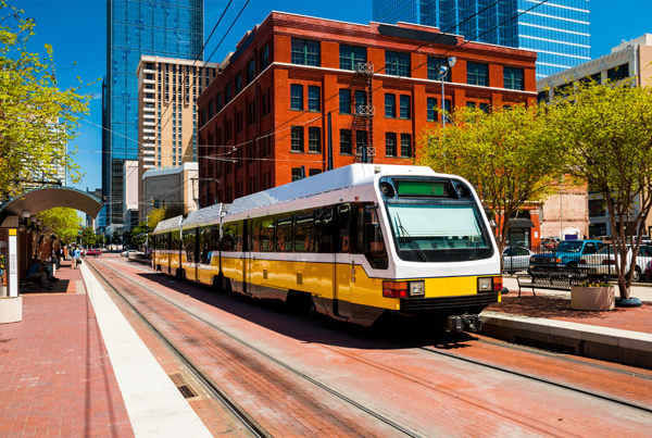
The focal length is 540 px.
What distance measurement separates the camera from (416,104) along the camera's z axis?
153ft

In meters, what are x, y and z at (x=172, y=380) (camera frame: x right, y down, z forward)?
(-2.17, 2.29, 7.64)

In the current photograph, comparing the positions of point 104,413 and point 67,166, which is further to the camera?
point 67,166

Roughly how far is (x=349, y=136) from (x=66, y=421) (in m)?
39.3

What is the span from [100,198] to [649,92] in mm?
20941

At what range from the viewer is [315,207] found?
39.2 feet

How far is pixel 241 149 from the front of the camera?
4959cm

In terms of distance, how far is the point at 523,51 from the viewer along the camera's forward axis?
51.8 metres

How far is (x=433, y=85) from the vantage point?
47.5 metres

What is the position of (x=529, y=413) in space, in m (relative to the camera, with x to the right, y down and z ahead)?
(2.24, 2.14, 5.96)

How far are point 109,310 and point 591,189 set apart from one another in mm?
13643

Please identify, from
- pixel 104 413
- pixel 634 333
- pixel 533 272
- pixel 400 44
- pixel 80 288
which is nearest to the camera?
pixel 104 413

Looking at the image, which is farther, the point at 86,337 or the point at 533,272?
the point at 533,272

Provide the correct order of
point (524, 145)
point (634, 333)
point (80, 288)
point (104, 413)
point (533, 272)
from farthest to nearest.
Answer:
point (80, 288)
point (533, 272)
point (524, 145)
point (634, 333)
point (104, 413)

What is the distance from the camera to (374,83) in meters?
44.9

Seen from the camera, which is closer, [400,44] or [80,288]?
[80,288]

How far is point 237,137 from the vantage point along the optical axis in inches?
2010

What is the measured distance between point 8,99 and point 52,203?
1201 centimetres

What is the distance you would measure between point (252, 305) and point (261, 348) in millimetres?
7223

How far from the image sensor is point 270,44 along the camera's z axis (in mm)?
42875

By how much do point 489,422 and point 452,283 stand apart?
3876mm

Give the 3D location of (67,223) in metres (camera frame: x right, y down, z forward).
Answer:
(-22.54, 0.38, 47.31)

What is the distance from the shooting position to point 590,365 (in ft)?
27.4
